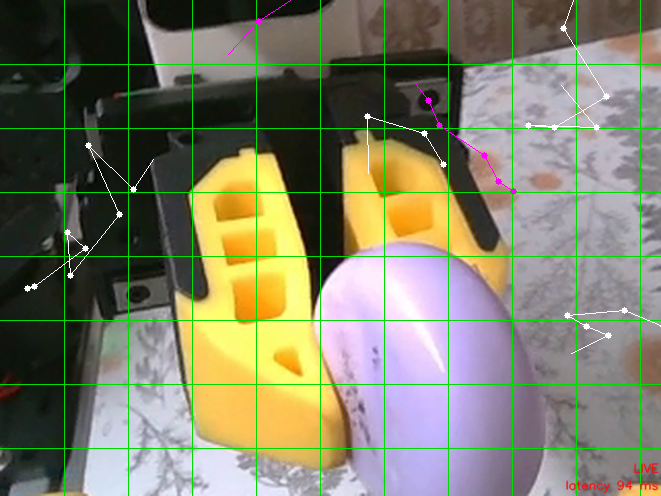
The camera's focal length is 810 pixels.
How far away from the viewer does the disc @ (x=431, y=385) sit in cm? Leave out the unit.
11.6
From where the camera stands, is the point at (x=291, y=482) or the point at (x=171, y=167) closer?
point at (x=171, y=167)
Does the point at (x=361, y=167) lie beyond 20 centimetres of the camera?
no
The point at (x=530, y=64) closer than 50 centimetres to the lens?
no
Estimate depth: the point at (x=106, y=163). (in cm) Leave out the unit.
18.5
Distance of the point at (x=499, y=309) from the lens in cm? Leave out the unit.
12.1
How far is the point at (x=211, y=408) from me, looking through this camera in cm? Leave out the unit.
15.0
